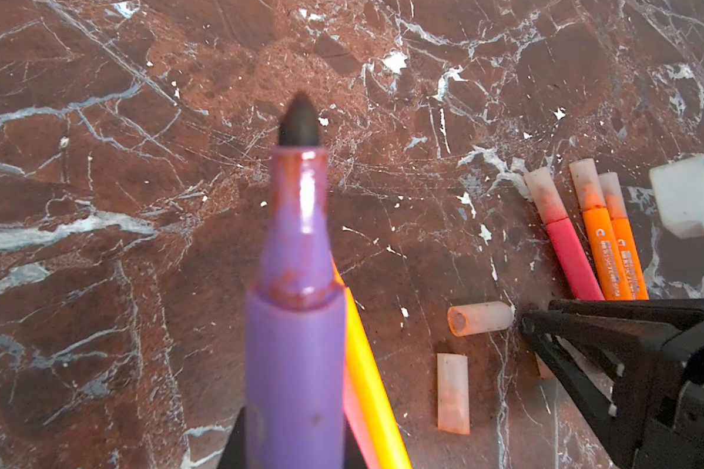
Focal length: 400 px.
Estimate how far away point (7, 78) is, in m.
0.184
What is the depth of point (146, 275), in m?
0.181
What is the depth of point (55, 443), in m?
0.153
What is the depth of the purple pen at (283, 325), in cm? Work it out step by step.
Real span ≈ 1.4 cm
Edge pixels: (245, 325), (345, 325)
Span in pixels = 345 - 245 = 100 px
Depth = focal length · real span / span in pixels = 400 · 1.4 / 100 = 5.6 cm
